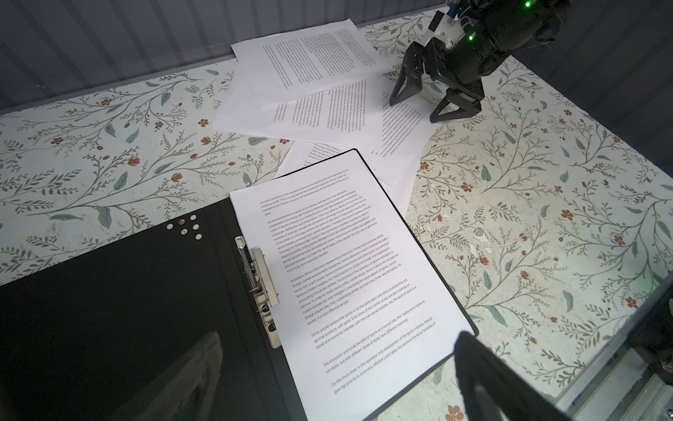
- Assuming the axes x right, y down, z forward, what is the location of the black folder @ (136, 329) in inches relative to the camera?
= (-8.8, 4.9, 10.4)
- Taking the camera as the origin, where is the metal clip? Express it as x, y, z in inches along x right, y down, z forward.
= (-3.5, 3.6, 11.4)
